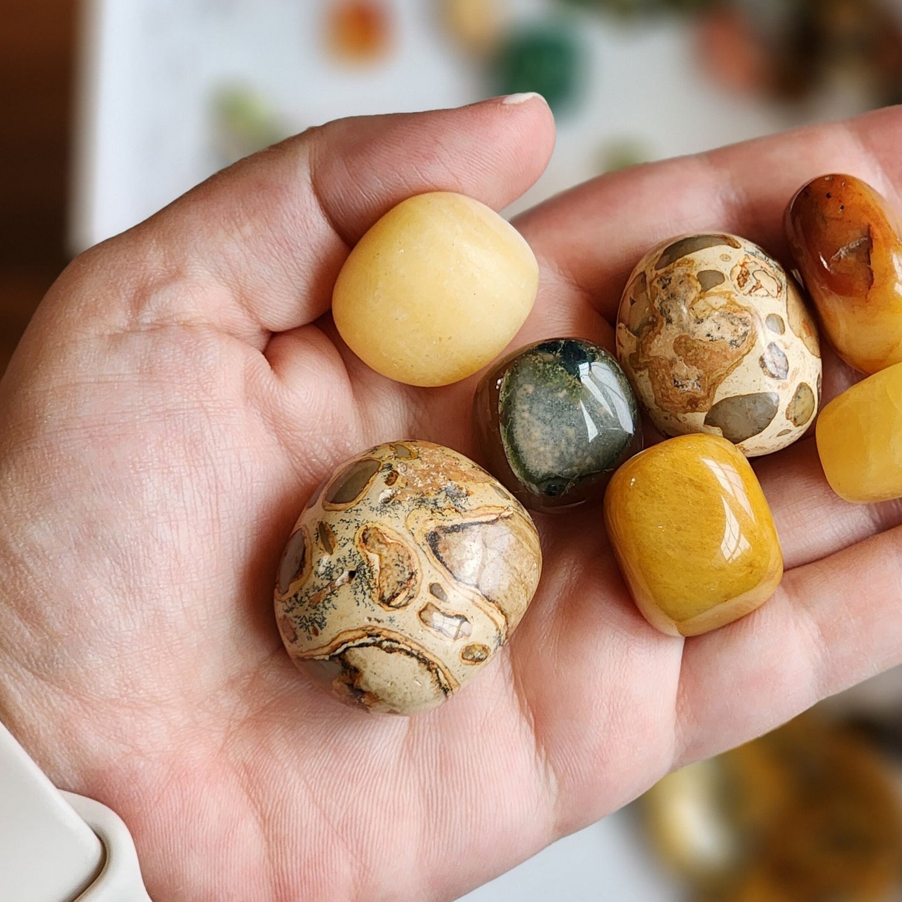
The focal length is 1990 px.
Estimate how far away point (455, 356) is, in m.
0.276
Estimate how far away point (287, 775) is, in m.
0.269
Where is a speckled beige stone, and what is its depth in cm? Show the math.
Location: (405, 576)
Edges: (322, 687), (484, 471)
Apparent span = √((484 − 322)² + (687 − 471)²) = 270 px
Physical span ≈ 3.5 cm
Depth = focal length × physical span / apparent span = 1990 × 3.5 / 270 = 25.8 cm
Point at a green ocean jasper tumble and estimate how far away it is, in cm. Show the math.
Location: (556, 422)
Edges: (531, 507), (580, 340)
Apparent span = √((580 − 531)² + (507 − 340)²) = 174 px
Physical span ≈ 2.4 cm
Depth = focal length × physical span / apparent span = 1990 × 2.4 / 174 = 27.4 cm
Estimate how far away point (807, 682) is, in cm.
28.1
